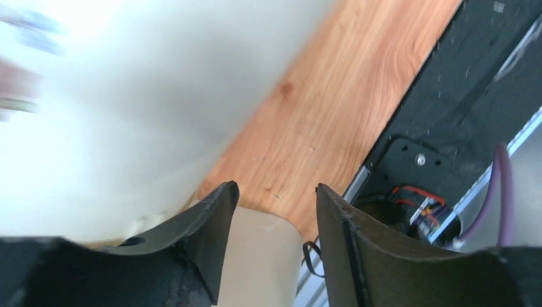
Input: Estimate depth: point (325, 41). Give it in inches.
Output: Somewhere near 11.0 in.
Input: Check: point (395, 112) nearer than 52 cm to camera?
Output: Yes
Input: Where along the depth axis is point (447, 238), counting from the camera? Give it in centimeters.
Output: I'd estimate 34.1 cm.
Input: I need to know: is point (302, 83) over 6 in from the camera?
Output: Yes
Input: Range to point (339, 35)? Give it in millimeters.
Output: Maybe 275 mm.
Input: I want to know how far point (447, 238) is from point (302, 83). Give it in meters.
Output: 0.263 m
